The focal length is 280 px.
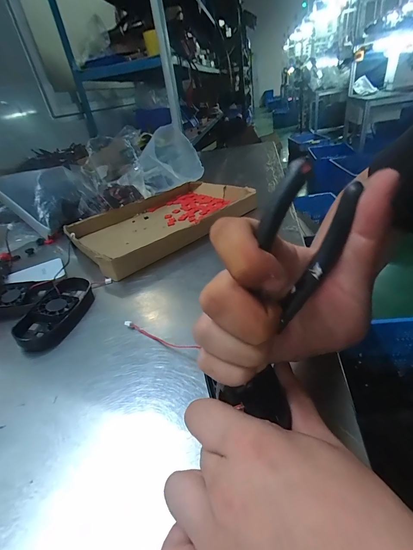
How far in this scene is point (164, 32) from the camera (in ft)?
3.437

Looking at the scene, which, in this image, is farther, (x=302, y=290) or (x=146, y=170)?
(x=146, y=170)

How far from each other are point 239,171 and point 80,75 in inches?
32.97

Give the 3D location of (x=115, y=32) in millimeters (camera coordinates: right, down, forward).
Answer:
(-358, -958, 1088)

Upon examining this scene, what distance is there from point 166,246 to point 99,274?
0.117m

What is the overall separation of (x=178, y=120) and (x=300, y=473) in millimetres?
1468

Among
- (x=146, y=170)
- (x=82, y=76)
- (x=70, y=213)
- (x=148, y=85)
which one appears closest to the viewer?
(x=70, y=213)

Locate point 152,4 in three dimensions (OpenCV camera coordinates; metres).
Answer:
(-0.183, -0.925, 0.942)

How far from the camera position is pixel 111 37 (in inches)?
42.58

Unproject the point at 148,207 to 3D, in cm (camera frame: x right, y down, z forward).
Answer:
(-13.1, -15.3, 62.5)

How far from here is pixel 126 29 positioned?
1.107 m

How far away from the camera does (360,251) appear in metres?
0.142

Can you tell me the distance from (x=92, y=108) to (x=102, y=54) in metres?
0.259

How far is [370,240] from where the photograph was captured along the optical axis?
0.453 ft

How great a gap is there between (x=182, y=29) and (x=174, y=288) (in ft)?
5.009

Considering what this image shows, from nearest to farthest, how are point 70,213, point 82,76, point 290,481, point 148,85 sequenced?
point 290,481 < point 70,213 < point 82,76 < point 148,85

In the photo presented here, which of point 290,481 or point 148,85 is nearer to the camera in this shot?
point 290,481

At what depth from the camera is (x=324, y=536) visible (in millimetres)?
106

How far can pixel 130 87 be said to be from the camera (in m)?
1.762

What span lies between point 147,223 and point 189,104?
152.9 cm

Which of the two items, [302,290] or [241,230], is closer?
[241,230]

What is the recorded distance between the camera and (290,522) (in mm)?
110

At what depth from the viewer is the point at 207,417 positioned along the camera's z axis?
156 mm
